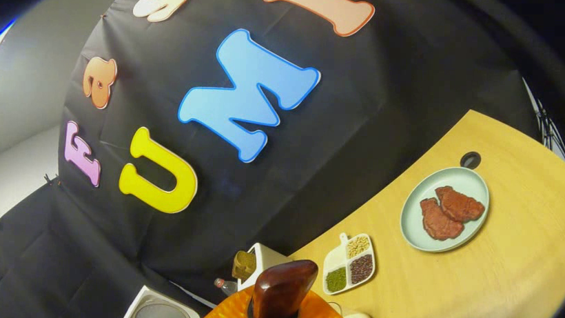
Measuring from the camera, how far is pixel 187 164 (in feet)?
1.94

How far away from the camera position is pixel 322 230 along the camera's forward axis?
630mm

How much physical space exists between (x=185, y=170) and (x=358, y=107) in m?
0.52

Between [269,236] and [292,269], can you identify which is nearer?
[292,269]

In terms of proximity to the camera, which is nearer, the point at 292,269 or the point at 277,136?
the point at 292,269

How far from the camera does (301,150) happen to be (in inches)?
22.51

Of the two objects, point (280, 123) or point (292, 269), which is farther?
point (280, 123)

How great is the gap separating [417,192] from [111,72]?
0.96 m

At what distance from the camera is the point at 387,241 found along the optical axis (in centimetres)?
47.3

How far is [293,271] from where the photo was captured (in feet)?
0.26

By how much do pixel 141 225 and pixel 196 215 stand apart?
0.22 meters

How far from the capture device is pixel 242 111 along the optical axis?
1.774 ft

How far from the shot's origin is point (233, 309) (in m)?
0.08

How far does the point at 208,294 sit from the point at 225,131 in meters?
0.67

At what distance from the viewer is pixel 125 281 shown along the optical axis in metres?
0.61

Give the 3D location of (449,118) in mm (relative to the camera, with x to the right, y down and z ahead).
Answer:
(491, -157, 508)

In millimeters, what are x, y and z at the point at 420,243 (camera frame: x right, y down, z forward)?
(305, 191, 379)

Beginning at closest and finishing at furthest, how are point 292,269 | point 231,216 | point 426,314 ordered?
1. point 292,269
2. point 426,314
3. point 231,216

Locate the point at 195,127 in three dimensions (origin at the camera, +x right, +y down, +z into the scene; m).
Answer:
(-0.240, -0.104, 0.579)

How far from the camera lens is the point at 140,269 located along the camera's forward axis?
2.027 ft

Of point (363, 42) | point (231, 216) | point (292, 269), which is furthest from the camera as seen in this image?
point (231, 216)

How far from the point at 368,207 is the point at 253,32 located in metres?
0.62

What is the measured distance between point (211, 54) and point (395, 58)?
17.98 inches
